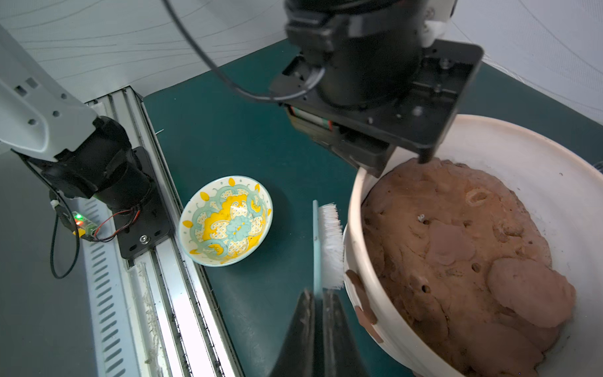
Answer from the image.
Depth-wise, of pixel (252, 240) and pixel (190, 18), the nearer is pixel (252, 240).
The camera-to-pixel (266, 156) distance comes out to seventeen inches.
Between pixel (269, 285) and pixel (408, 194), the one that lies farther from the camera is pixel (269, 285).
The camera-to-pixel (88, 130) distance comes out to ten inches.
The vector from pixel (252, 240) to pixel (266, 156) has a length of six inches.
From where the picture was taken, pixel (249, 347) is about eleven inches away.
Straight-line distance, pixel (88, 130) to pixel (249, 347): twelve inches.
